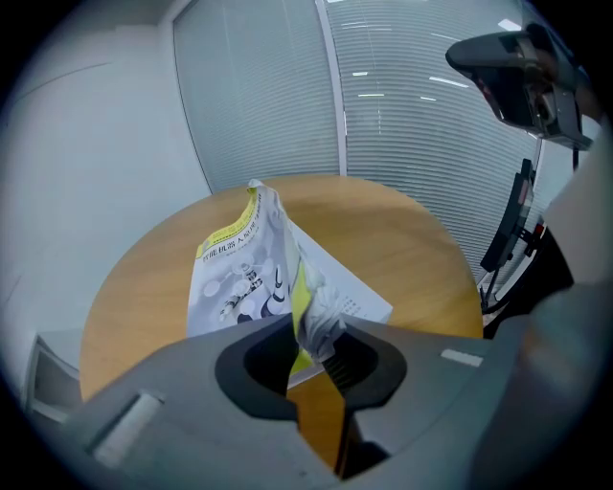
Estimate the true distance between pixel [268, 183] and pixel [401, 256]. It's about 0.607 m.
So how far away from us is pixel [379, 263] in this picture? 0.184 m or so.
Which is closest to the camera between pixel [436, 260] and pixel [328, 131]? Should be pixel [436, 260].
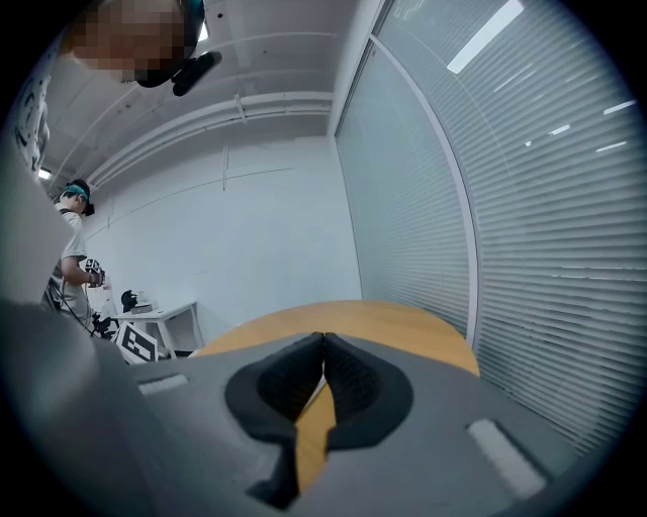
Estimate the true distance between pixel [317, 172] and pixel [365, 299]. It's about 1.606 m.
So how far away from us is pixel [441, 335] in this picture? 0.410 m or so.
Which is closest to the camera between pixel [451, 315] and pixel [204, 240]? Should be pixel [451, 315].
